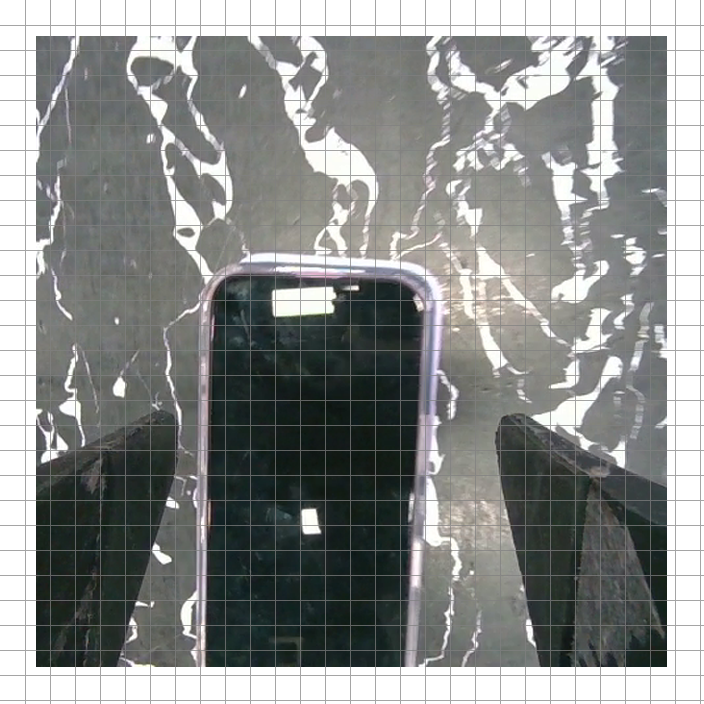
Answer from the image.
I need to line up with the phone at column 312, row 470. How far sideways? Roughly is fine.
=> left 1 cm
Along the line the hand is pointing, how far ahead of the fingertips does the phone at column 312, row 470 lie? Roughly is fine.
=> 1 cm
